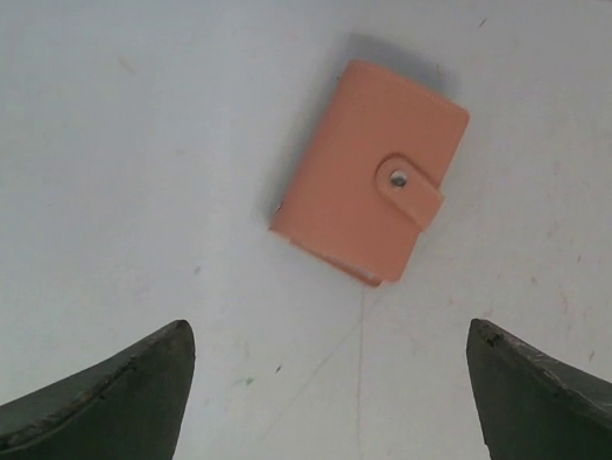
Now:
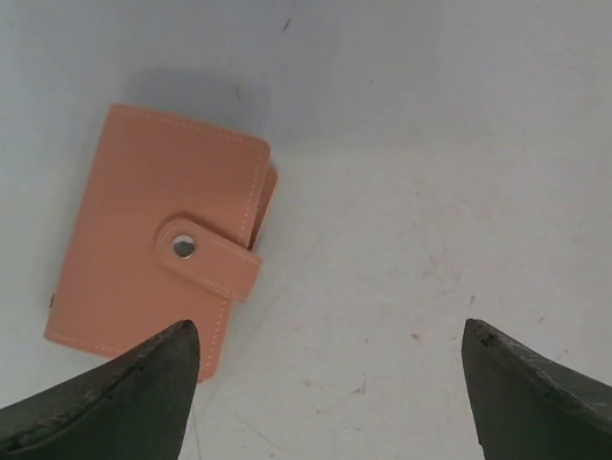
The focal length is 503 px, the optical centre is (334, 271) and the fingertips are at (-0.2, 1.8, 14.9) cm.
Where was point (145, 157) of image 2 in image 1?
[377, 105]
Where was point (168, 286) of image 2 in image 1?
[380, 208]
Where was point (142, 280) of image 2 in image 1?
[361, 200]
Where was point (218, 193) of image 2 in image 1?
[428, 144]
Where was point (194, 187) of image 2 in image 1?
[410, 136]
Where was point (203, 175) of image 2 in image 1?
[418, 128]
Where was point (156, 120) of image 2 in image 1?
[390, 79]
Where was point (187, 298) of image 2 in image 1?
[390, 220]
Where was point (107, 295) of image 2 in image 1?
[333, 207]
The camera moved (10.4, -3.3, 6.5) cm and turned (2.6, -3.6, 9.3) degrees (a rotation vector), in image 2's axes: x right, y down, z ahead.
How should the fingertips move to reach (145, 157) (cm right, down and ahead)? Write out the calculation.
In image 1: (377, 105)
Lens distortion: small
Corrected for the turn = (377, 105) rotated by (-2.6, 3.6, -9.3) degrees = (383, 122)
Disparity in x = 383 − 145 = 238 px
Pixels from centre = 383 − 334 = 49 px
Depth = (focal length × move right − pixels from centre × move ahead) / disparity = (503 × 10.4 − 49 × 6.5) / 238 = (5231.2 − 318.5) / 238 = 4912.7 / 238 = 20.6 cm
Right of the camera = (x − centre x) × depth / focal length = (145 − 334) × 20.6 / 503 = -7.7 cm
Down from the camera = (y − centre y) × depth / focal length = (157 − 271) × 20.6 / 503 = -4.7 cm
From the fingertips = (right, down, depth) − fingertips = (-7.7, -4.7, 20.6) − (-0.2, 1.8, 14.9) = (-7.5, -6.5, 5.7) cm
Would closing now pinch that exact spot? no
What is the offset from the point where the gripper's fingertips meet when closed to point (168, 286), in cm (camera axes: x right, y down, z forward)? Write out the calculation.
In image 1: (380, 208)
Lens distortion: small
Corrected for the turn = (380, 208) rotated by (-2.6, 3.6, -9.3) degrees = (403, 221)
Disparity in x = 403 − 168 = 235 px
Pixels from centre = 403 − 334 = 69 px
Depth = (focal length × move right − pixels from centre × move ahead) / disparity = (503 × 10.4 − 69 × 6.5) / 235 = (5231.2 − 448.5) / 235 = 4782.7 / 235 = 20.4 cm
Right of the camera = (x − centre x) × depth / focal length = (168 − 334) × 20.4 / 503 = -6.7 cm
Down from the camera = (y − centre y) × depth / focal length = (286 − 271) × 20.4 / 503 = 0.6 cm
From the fingertips = (right, down, depth) − fingertips = (-6.7, 0.6, 20.4) − (-0.2, 1.8, 14.9) = (-6.5, -1.2, 5.5) cm
Would closing now pinch that exact spot? no
